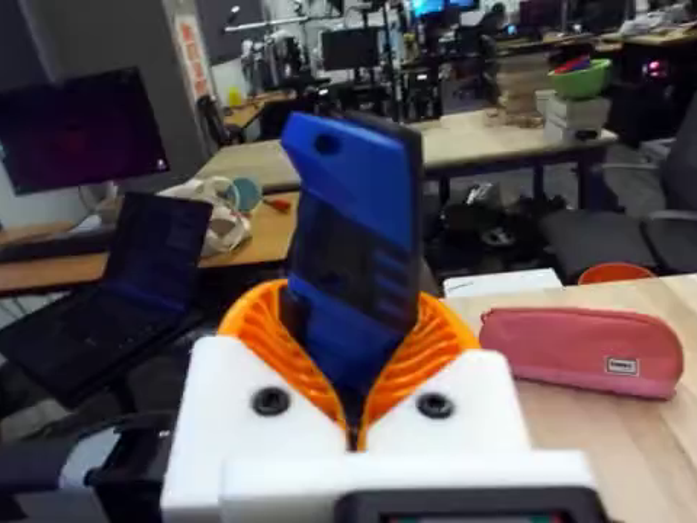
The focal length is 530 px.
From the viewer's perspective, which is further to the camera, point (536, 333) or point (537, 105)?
point (537, 105)

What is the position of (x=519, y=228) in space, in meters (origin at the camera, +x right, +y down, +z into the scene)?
(0.833, -0.161, 2.609)

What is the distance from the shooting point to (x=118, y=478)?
0.357m

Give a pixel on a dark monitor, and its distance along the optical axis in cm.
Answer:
(73, 131), 162.8 cm

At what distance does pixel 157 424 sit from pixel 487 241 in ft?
7.865

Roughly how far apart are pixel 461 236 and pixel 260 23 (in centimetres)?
278.7

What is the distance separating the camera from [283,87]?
4149 mm

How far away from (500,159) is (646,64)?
288.6cm

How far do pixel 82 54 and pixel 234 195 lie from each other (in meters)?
1.819

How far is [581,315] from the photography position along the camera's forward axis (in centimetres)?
67.1

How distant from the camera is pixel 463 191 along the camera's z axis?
3153 millimetres

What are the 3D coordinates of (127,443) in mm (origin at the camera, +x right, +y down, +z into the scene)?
(-161, 132, 385)

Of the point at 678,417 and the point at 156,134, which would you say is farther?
the point at 156,134

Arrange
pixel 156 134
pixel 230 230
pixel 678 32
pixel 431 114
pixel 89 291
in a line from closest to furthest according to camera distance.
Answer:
pixel 89 291 → pixel 230 230 → pixel 156 134 → pixel 431 114 → pixel 678 32

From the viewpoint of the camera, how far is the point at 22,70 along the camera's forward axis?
237.2cm

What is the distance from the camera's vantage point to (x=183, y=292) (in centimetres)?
92.7

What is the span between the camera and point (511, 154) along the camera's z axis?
2130 millimetres

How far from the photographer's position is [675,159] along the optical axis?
189.1 cm
